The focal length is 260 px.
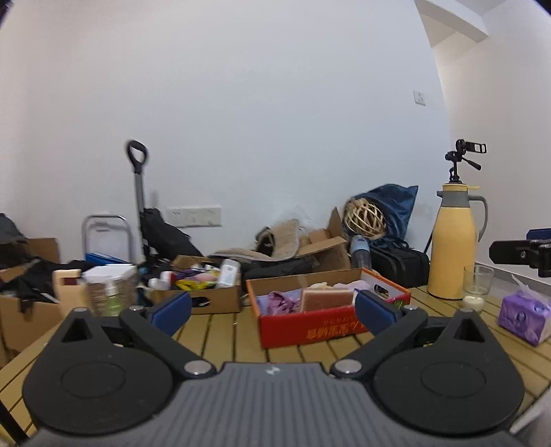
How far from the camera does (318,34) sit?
3.665 ft

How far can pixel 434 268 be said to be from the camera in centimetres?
60.5

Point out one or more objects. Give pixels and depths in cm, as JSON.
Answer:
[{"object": "slatted wooden tabletop", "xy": [224, 339], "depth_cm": 47.7}]

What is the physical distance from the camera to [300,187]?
1.201m

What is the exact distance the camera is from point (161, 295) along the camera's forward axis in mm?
564

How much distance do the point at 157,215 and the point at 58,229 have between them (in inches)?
28.76

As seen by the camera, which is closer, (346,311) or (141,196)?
(346,311)

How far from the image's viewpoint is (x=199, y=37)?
104.1 cm

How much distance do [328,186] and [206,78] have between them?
814mm

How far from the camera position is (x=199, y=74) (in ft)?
3.521

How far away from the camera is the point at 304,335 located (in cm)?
44.1

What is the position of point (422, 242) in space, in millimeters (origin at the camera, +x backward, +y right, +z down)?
(-1314, 859, 78)

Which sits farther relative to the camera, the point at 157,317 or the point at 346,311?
the point at 346,311

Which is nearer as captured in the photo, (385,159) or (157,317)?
(157,317)

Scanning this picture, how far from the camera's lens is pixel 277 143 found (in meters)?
1.166

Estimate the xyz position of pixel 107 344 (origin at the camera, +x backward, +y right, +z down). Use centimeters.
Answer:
(-6.0, -5.1, 3.5)

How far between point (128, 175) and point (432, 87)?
6.060ft

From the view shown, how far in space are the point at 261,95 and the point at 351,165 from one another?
56.2cm
